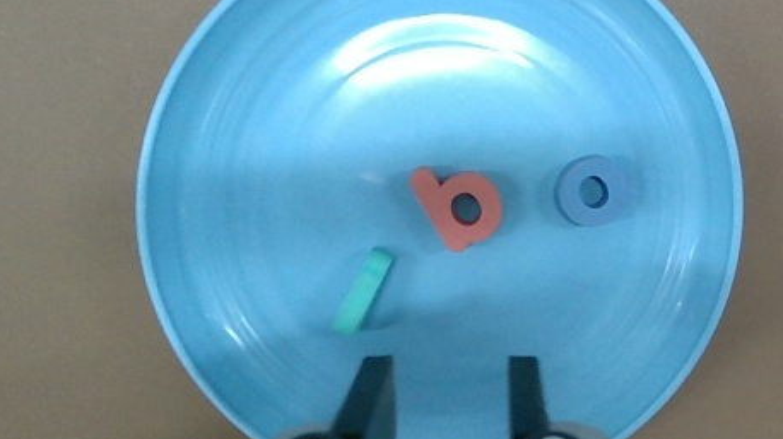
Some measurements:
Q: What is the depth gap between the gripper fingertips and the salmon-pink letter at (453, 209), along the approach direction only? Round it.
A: 7 centimeters
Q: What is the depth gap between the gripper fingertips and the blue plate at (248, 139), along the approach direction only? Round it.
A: 7 centimeters
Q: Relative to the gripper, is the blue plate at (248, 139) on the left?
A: yes
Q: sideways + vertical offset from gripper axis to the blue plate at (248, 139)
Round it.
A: 7 centimeters to the left, 6 centimeters up
